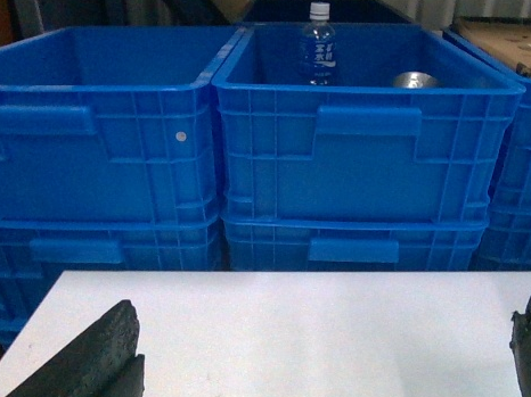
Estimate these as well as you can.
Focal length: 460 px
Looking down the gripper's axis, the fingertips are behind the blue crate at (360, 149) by 14.9 in.
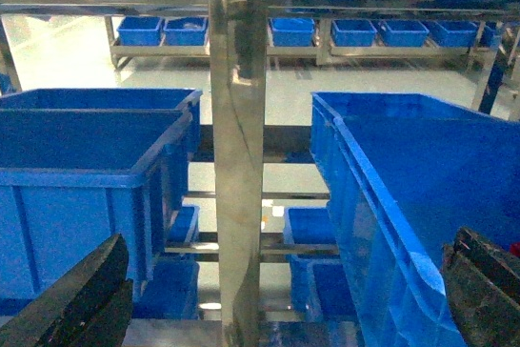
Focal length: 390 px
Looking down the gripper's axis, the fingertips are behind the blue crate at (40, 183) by 10.3 in.
